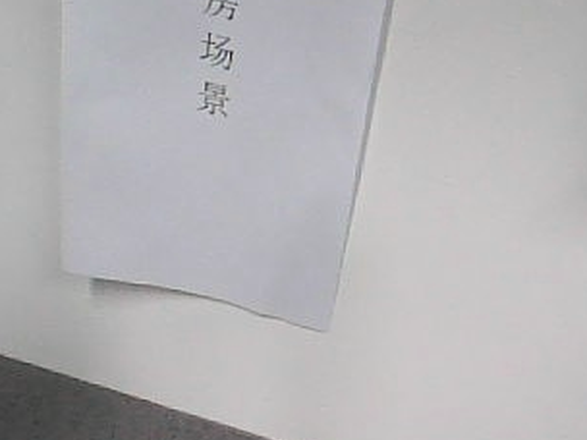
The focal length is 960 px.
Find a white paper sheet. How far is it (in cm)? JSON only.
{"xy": [224, 29], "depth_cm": 62.3}
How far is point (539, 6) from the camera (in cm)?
56.6
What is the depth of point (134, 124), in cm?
66.3
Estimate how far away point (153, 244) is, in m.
0.711
